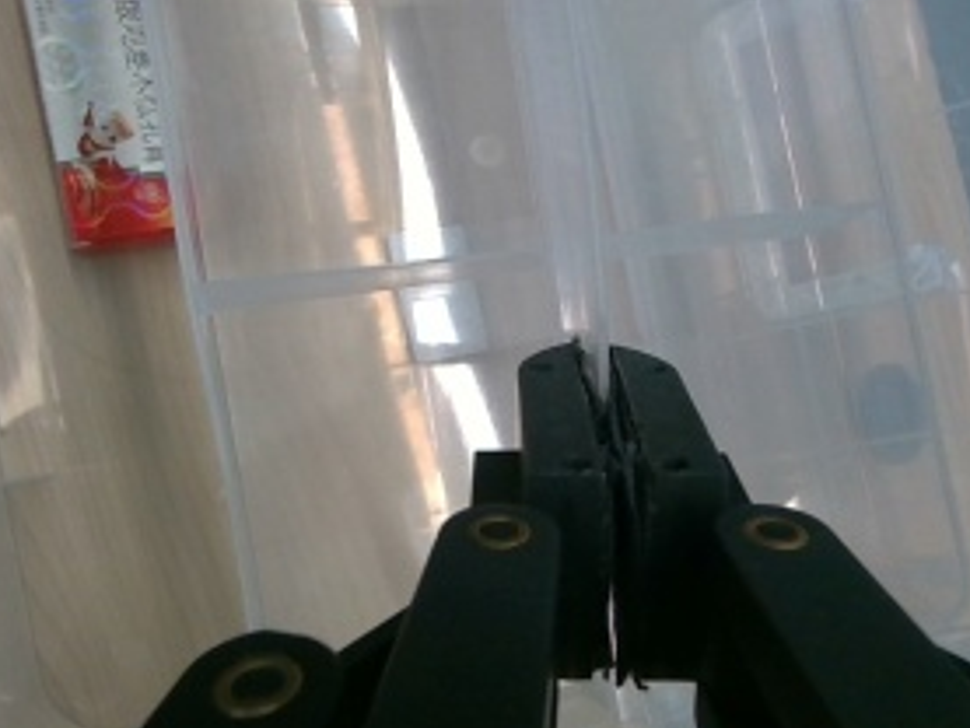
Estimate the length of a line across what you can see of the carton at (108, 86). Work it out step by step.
True size: about 3.4 cm
Endpoints: (45, 97), (155, 78)
Size in pixels = sqrt((155 - 45)^2 + (97 - 78)^2) = 112 px
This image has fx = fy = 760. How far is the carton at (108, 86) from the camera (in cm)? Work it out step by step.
Distance = focal length * true size / size in pixels = 760 * 3.4 / 112 = 23.1 cm
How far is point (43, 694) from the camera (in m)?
0.25
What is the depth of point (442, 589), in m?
0.07
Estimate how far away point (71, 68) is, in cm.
24.3
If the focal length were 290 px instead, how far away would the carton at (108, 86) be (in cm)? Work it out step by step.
Distance = focal length * true size / size in pixels = 290 * 3.4 / 112 = 8.8 cm
